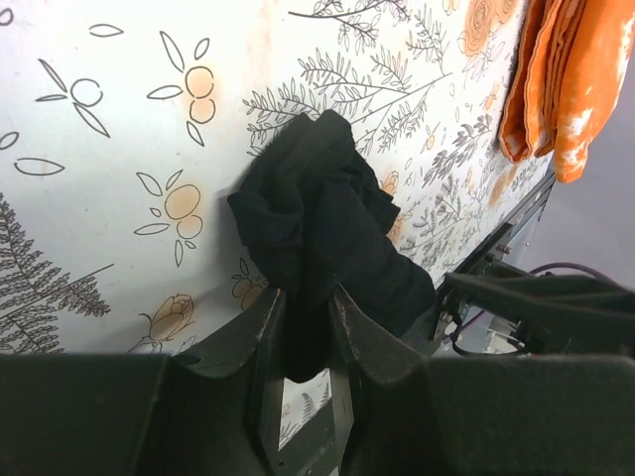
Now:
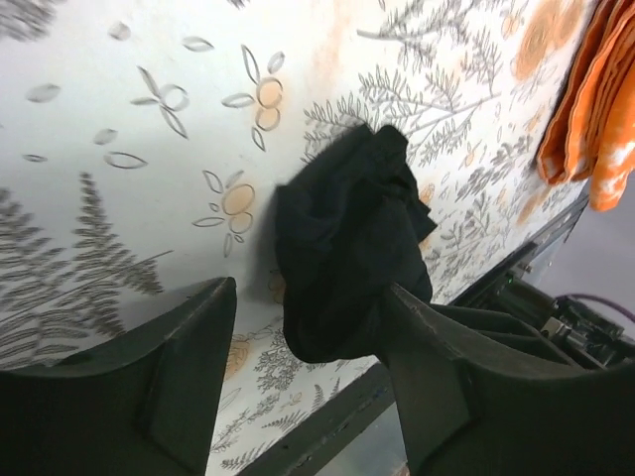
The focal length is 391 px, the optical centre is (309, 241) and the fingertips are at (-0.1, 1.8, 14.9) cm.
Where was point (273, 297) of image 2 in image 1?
[240, 303]
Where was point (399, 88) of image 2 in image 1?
[344, 71]
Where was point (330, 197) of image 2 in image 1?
[284, 192]
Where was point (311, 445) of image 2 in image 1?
[308, 458]
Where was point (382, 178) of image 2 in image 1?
[330, 167]
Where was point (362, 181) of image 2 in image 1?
[308, 173]
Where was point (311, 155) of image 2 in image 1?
[257, 147]
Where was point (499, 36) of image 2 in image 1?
[442, 12]
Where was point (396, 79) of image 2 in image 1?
[339, 62]
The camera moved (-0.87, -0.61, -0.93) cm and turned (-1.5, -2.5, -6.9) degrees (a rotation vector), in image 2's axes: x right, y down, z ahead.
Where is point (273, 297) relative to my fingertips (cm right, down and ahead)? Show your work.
Match in image 1: (240, 303)
Lens distortion: small
With the camera's turn undone = (240, 303) rotated by (1.5, 2.5, 6.9) degrees = (251, 285)
Disparity in x = 251 - 273 = -22 px
Pixels from centre = 251 - 309 = -58 px
Depth = (focal length * move right - pixels from centre * move ahead) / disparity = (391 * (-0.87) - (-58) * (-0.93)) / (-22) = (-340.17 - 53.94) / (-22) = -394.11 / (-22) = 17.9 cm
Right of the camera = (x - centre x) * depth / focal length = (273 - 309) * 17.9 / 391 = -1.6 cm
Down from the camera = (y - centre y) * depth / focal length = (297 - 241) * 17.9 / 391 = 2.6 cm
From the fingertips = (right, down, depth) - fingertips = (-1.6, 2.6, 17.9) - (-0.1, 1.8, 14.9) = (-1.5, 0.8, 3.0) cm
Between the fingers? no
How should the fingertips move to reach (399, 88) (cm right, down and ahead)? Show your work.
Match in image 1: (344, 71)
Lens distortion: small
With the camera's turn undone = (344, 71) rotated by (1.5, 2.5, 6.9) degrees = (383, 64)
Disparity in y = 64 - 88 = -24 px
Pixels from centre = 64 - 241 = -177 px
Depth = (focal length * move down - pixels from centre * move ahead) / disparity = (391 * (-0.61) - (-177) * (-0.93)) / (-24) = (-238.51 - 164.61) / (-24) = -403.12 / (-24) = 16.8 cm
Right of the camera = (x - centre x) * depth / focal length = (399 - 309) * 16.8 / 391 = 3.9 cm
Down from the camera = (y - centre y) * depth / focal length = (88 - 241) * 16.8 / 391 = -6.6 cm
From the fingertips = (right, down, depth) - fingertips = (3.9, -6.6, 16.8) - (-0.1, 1.8, 14.9) = (4.0, -8.4, 1.9) cm
Between the fingers? no
